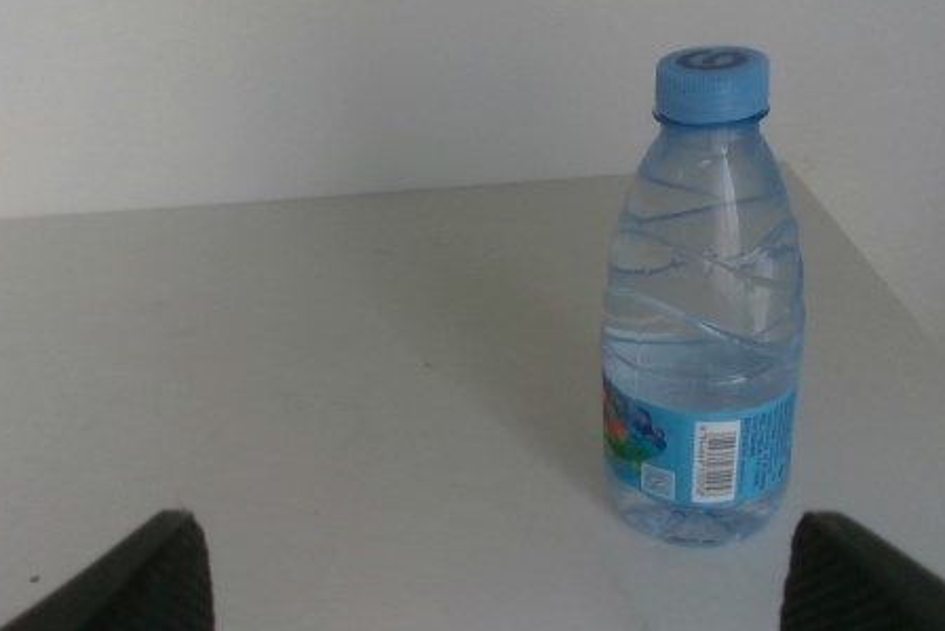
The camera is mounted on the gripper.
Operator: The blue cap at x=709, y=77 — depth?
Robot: 26.6cm
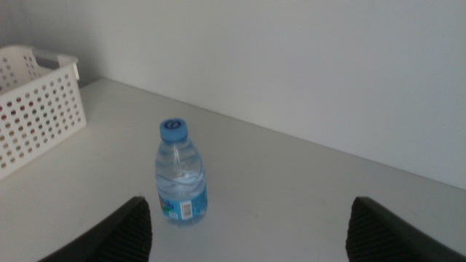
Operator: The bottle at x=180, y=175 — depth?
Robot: 39.4cm
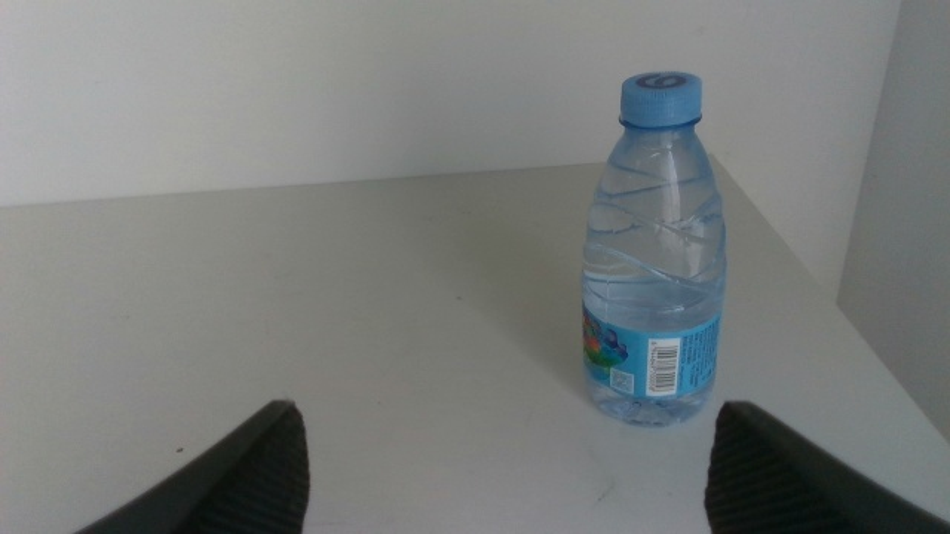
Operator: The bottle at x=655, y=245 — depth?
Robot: 29.3cm
